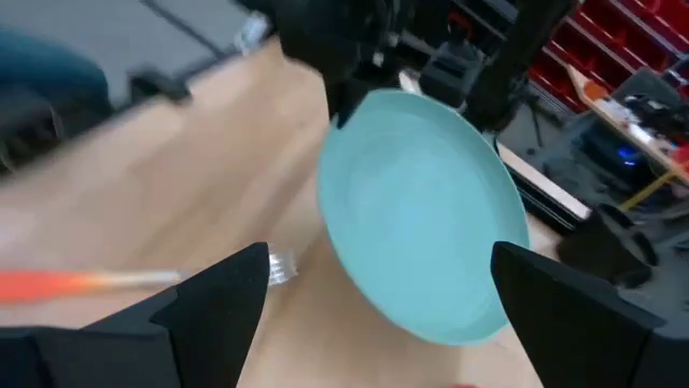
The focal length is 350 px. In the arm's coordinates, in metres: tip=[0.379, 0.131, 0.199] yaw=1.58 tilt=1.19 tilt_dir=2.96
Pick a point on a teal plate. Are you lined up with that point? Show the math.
Teal plate: pixel (420, 203)
Going straight down, the gripper lands: below the image
Error right in the image ≈ 0.126 m
Error up in the image ≈ 0.175 m
Image right, in the arm's axes = (cos(yaw), sin(yaw)) = (cos(1.58), sin(1.58)) = (-0.009, 1.000)
Image up, in the arm's axes = (-sin(yaw), cos(yaw)) = (-1.000, -0.009)
Move = error right × image right + error up × image up = 0.126 × (-0.009, 1.000) + 0.175 × (-1.000, -0.009) = (-0.176, 0.124) m
Target = tip + move = (0.379, 0.131) + (-0.176, 0.124) = (0.203, 0.255) m
Length of the move = √((-0.176)² + 0.124²) = 0.215 m
Lined up (within 0.02 m)? 0.215 ≥ 0.02, so no
